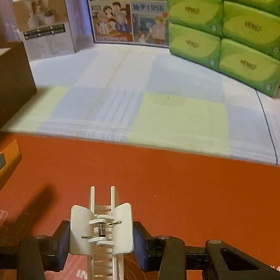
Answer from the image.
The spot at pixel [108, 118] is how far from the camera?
37.7 cm

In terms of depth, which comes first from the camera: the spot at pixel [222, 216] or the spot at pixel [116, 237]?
the spot at pixel [116, 237]

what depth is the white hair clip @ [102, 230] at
13.4 cm

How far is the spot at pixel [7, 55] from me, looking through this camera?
34.6 cm

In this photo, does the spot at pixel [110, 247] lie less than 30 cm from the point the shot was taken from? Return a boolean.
true

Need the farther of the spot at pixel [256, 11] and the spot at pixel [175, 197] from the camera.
the spot at pixel [256, 11]

